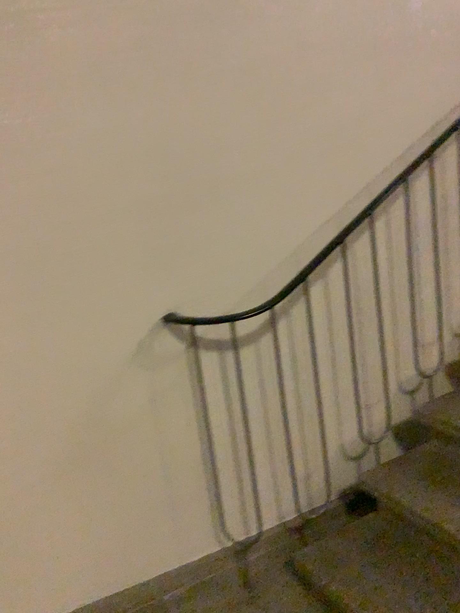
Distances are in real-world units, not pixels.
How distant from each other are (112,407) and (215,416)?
39 centimetres

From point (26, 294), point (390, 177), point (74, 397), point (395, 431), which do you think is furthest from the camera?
point (395, 431)

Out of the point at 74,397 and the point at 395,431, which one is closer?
the point at 74,397

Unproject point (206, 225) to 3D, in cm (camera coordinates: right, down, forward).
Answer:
(-8, -26, 178)

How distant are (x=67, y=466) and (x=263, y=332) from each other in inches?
32.7

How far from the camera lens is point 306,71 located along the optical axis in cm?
185

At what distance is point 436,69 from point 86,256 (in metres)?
1.61

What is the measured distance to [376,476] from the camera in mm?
1858

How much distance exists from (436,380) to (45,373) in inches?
67.0

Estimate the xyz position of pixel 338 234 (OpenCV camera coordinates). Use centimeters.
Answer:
(43, -26, 201)

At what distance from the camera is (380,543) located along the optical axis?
5.65 ft

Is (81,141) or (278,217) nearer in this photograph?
(81,141)

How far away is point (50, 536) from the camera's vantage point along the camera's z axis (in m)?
1.71

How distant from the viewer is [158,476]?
6.04ft

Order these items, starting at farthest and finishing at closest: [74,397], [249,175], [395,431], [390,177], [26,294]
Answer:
[395,431]
[390,177]
[249,175]
[74,397]
[26,294]

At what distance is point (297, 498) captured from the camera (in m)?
2.01

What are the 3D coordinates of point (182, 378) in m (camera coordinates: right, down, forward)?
(-0.17, 0.28, 1.82)

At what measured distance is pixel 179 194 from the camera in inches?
68.0

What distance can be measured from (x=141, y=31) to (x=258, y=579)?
1920 mm

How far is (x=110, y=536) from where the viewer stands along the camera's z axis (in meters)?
1.80

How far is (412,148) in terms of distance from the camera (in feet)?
6.89

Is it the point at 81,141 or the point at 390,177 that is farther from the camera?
the point at 390,177

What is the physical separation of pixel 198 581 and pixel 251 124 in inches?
65.8
